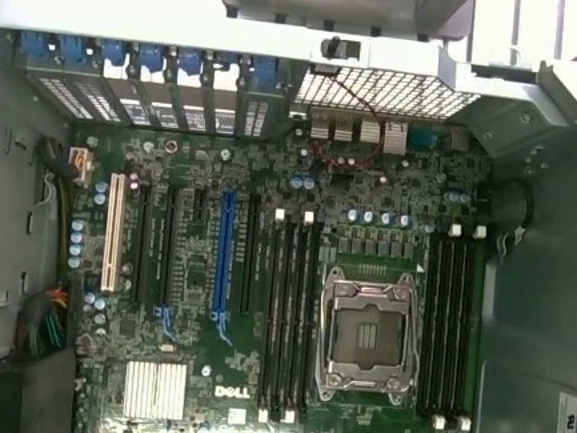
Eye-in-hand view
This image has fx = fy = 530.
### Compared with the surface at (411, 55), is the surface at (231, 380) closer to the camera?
no

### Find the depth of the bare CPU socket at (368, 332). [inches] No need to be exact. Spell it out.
sixteen inches

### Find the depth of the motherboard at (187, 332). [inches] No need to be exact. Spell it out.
fifteen inches

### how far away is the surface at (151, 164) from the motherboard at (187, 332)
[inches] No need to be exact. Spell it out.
five inches

